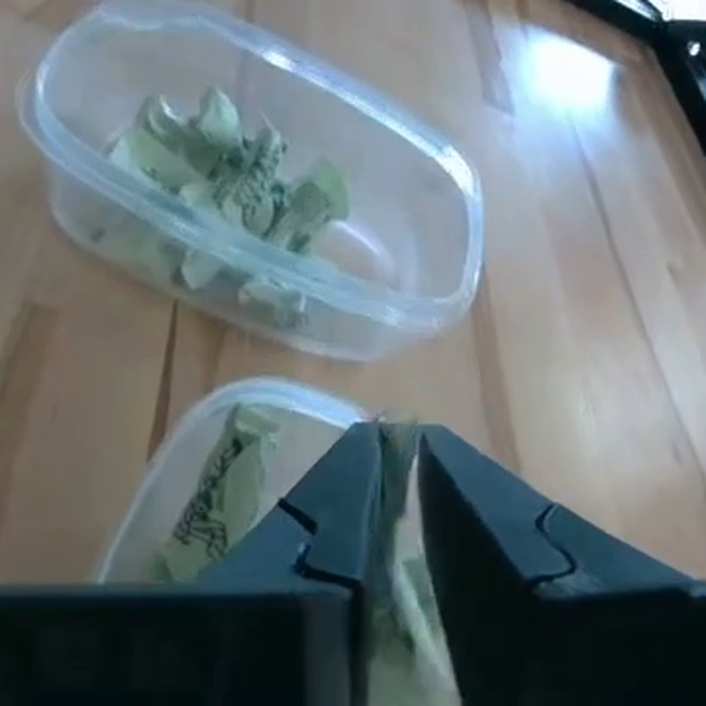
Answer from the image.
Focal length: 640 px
**Is the larger container @ [140, 50] still farther away than 77 mm along the line the tool tip is pointing? (yes/no)**
Yes

**Lateral offset, tool tip to the smaller container @ [312, 414]? [millimeters] No need to be exact. Answer in a sentence.**
My estimate is 20 mm left.

**Estimate the left/right move needed to align the gripper with the larger container @ [140, 50]. [millimeters] No need to be exact. Tell me briefly.**
For the larger container @ [140, 50]: 82 mm left.

**Robot, how far up or down in your own frame do you need to shift to line up with the larger container @ [140, 50]? [millimeters] No need to be exact. Answer in a sentence.**
You need 75 mm up.

